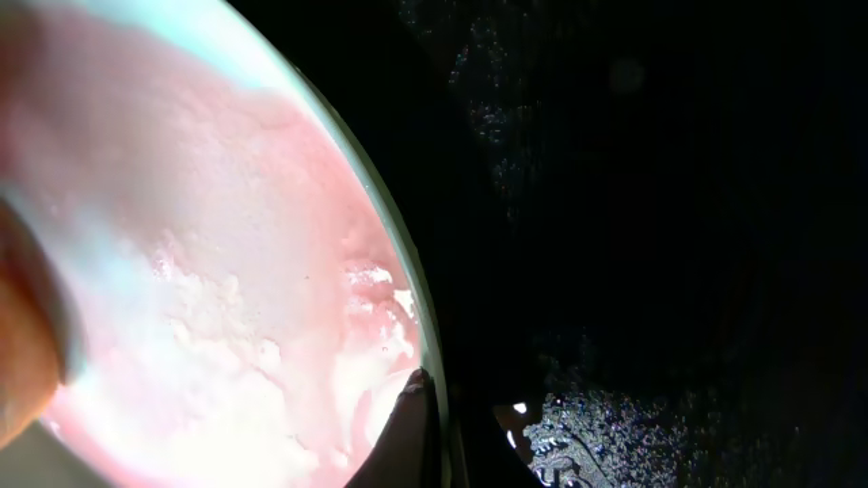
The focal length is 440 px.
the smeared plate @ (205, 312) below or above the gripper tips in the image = above
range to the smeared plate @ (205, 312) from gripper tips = 6.5 centimetres
